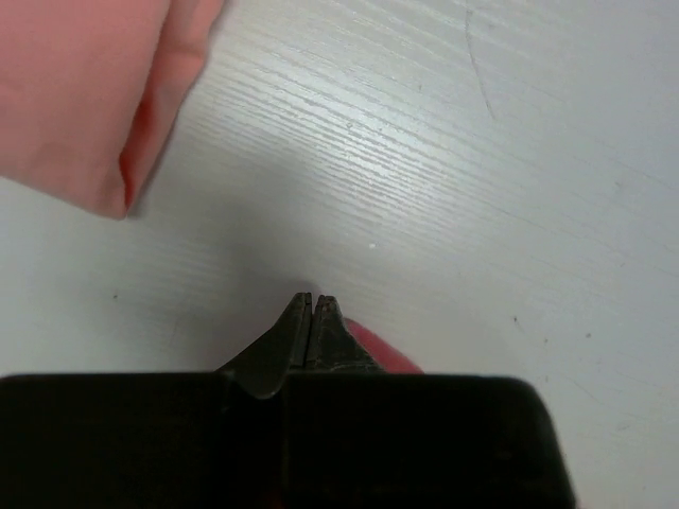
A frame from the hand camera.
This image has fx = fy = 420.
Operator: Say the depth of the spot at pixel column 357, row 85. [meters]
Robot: About 0.149 m from the camera.
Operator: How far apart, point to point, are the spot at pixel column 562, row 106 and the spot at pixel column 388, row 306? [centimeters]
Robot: The distance is about 10.3 cm.
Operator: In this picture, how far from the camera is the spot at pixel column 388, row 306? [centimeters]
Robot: Maybe 16.8 cm.
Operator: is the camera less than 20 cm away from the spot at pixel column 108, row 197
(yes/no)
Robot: yes
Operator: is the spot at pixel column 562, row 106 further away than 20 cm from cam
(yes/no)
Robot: no
